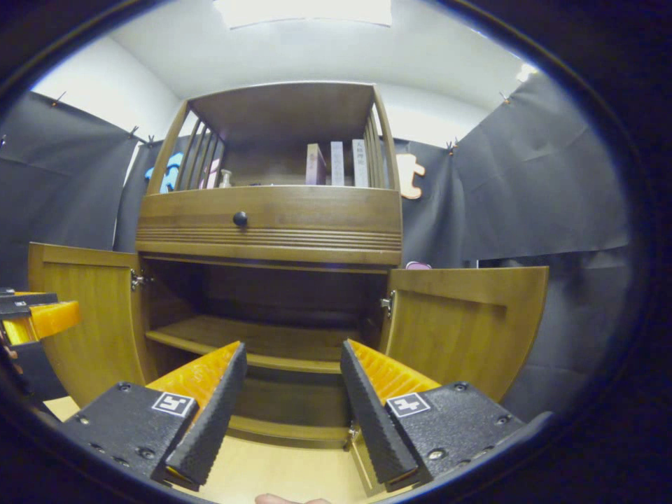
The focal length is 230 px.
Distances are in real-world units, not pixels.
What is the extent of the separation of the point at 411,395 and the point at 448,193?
3.236 ft

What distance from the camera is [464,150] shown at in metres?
0.79

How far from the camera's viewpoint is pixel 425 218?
0.86 m

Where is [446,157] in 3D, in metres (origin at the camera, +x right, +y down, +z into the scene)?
(0.558, -0.509, 0.904)

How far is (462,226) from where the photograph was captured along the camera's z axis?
32.02 inches

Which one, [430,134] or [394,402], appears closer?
[394,402]

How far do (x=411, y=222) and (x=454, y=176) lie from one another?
0.35 m

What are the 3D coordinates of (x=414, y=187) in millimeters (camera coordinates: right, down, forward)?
(343, -305, 889)

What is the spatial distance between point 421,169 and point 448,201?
0.649 ft

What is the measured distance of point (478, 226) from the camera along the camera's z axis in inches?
27.46

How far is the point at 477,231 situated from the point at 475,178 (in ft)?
0.80

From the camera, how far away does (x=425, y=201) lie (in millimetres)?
875

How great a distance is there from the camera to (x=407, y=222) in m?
0.87

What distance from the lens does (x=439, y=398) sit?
6.2 cm

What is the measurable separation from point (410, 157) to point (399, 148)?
0.263 feet

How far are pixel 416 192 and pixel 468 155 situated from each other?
331 mm

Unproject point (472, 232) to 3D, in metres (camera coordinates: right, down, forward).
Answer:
(0.520, -0.083, 0.731)

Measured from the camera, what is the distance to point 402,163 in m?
0.92

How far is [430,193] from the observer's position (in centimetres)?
87.7
